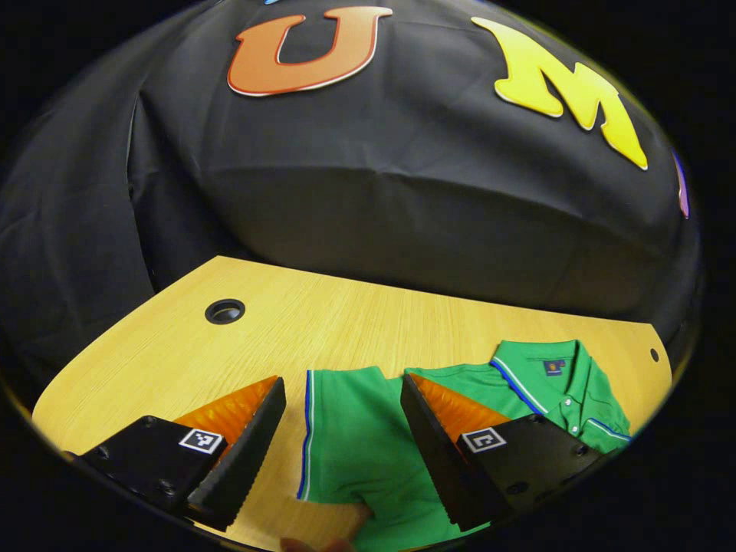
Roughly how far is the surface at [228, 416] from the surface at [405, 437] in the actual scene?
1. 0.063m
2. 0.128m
2.
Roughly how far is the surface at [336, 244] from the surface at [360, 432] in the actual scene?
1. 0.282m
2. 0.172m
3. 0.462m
1.
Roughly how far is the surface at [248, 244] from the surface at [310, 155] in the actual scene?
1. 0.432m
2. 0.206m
2.
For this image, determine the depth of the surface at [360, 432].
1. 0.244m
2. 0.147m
2.
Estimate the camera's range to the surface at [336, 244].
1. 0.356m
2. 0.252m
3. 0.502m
1.
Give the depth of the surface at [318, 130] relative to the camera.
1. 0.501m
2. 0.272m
2.
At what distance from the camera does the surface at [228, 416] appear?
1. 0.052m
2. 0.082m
2.
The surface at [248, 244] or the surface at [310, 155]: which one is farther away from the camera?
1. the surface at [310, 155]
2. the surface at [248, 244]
2.
